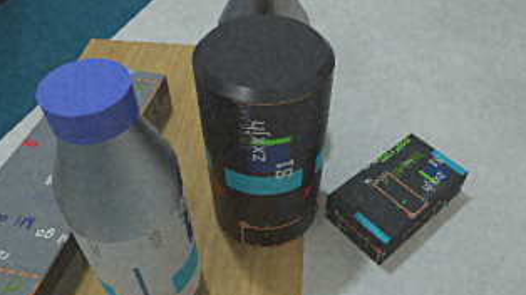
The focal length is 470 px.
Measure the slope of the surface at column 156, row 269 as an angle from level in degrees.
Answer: 90°
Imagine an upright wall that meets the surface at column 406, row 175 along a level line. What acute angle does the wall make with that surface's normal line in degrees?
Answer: 0°
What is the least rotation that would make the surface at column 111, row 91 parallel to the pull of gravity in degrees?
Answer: 89°
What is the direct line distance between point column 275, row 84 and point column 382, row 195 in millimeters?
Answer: 120 millimetres
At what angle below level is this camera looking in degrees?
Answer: 47°
